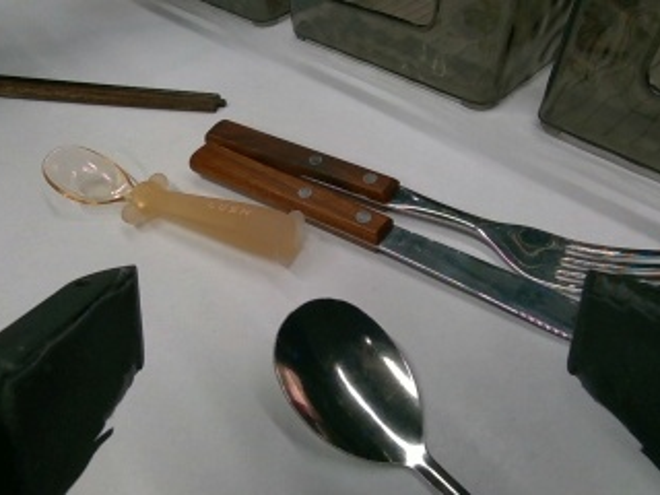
the spot at pixel (576, 114) depth from viewpoint: 7.5 in
closest between the spot at pixel (110, 215) and the spot at pixel (349, 52): the spot at pixel (110, 215)
farther from camera (the spot at pixel (279, 205) vs the spot at pixel (331, 465)): the spot at pixel (279, 205)
the spot at pixel (267, 289) z distance from camera: 6.4 in
true distance the spot at pixel (331, 465) to the spot at pixel (576, 114): 6.7 in
camera depth of the spot at pixel (514, 450): 4.8 in
